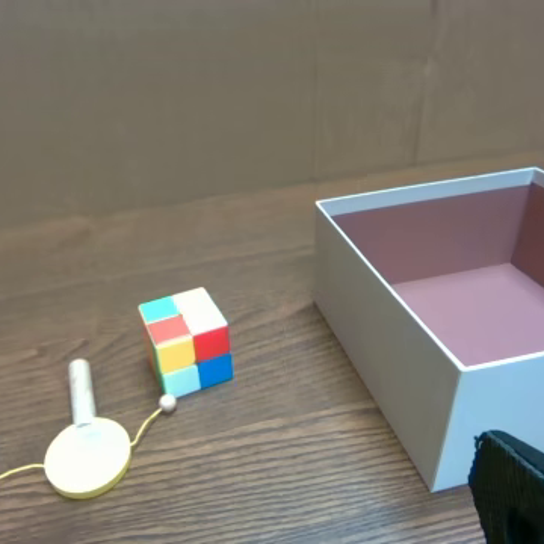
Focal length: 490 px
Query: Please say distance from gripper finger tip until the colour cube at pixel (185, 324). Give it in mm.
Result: 230
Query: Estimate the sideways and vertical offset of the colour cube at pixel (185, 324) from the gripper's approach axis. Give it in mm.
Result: 33 to the left, then 99 down
